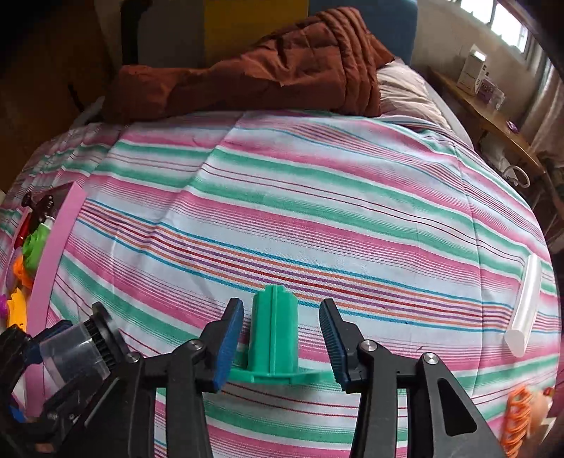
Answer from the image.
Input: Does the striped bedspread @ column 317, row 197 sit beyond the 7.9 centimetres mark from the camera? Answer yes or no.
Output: Yes
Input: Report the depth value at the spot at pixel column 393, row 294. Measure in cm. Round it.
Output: 16
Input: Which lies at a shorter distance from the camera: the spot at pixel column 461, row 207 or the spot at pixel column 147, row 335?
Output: spot at pixel column 147, row 335
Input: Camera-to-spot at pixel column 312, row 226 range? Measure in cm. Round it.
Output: 18
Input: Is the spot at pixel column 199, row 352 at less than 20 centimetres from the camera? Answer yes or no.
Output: Yes
